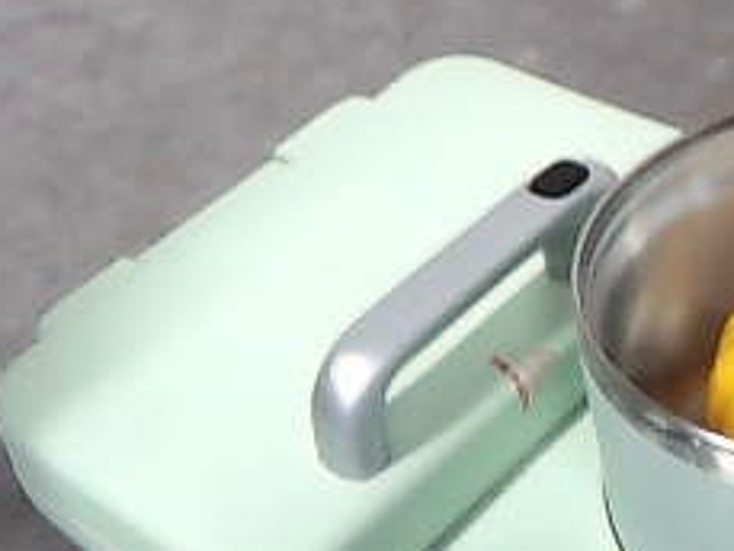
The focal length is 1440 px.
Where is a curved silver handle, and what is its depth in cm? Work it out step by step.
Pixel: (540, 216)
Edge pixels: (318, 448), (590, 162)
Size in pixels = √((590 − 318)² + (448 − 162)²) = 395 px
Physical size ≈ 13.2 cm
Depth = focal length × physical size ÷ size in pixels = 1440 × 13.2 ÷ 395 = 48.1 cm
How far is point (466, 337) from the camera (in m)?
0.466
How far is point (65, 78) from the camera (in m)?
0.803
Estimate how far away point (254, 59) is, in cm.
79.3
